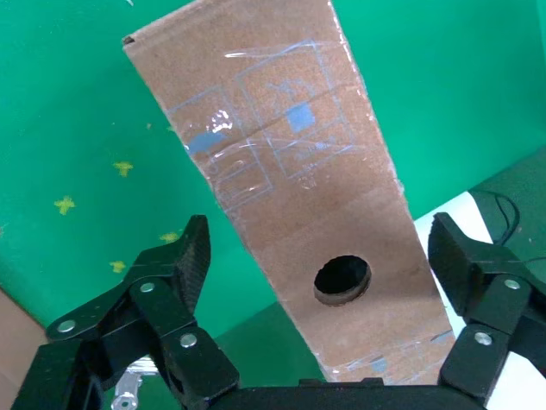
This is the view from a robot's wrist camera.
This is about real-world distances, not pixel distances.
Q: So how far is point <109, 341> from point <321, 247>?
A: Approximately 6.6 cm
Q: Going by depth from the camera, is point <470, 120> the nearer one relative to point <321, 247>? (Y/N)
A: N
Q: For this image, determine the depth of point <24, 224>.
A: Approximately 30.7 cm
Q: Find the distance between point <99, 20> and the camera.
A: Approximately 26.2 cm
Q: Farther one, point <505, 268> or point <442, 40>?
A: Point <442, 40>
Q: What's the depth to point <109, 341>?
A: Approximately 10.1 cm
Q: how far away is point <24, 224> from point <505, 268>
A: Approximately 33.2 cm
